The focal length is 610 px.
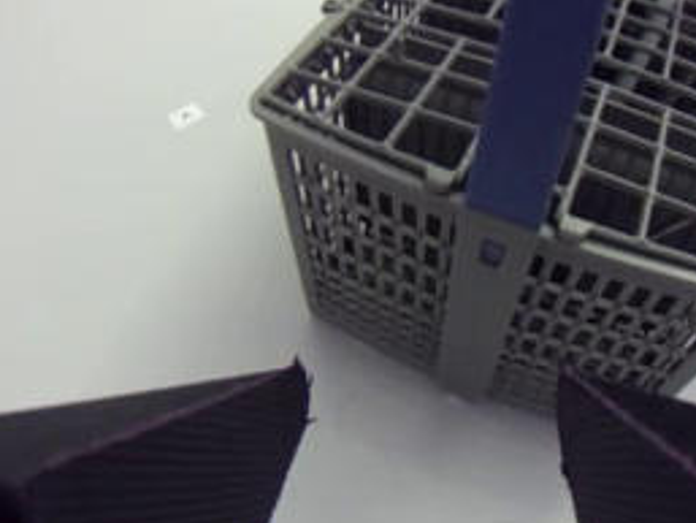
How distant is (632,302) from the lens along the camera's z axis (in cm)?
15.0

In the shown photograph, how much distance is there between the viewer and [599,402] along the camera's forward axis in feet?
0.253

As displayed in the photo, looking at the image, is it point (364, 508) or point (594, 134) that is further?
point (364, 508)

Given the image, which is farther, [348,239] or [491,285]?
[348,239]

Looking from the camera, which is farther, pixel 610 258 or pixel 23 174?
pixel 23 174

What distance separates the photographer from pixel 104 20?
395 millimetres

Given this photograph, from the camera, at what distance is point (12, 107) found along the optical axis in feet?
1.153

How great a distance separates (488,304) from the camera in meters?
0.173

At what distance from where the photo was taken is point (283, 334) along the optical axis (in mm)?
256

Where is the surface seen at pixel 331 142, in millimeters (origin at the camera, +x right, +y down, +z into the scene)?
(-5, -32, 162)

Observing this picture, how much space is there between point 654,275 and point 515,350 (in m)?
0.066

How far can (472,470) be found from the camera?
8.63 inches

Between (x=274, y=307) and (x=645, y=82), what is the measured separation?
17.3 cm

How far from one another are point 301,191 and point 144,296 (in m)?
0.121

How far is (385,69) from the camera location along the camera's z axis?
0.559 feet

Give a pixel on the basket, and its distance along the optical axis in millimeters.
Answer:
(548, 188), 128 millimeters

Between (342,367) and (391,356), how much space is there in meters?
0.020

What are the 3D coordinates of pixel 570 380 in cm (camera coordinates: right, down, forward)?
(3.5, 2.0, 9.3)
